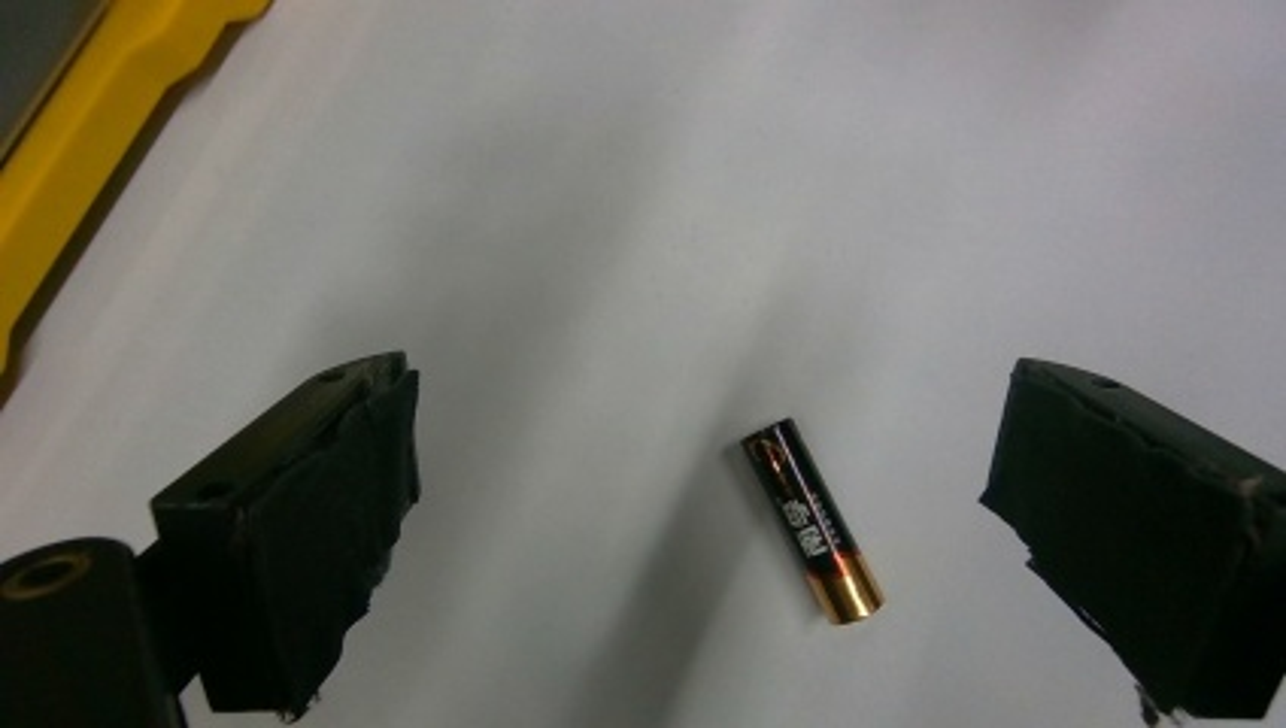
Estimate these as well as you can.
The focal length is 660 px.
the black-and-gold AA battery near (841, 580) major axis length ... 4.8 centimetres
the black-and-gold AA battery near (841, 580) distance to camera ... 15.2 centimetres
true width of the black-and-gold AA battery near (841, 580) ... 1.3 centimetres
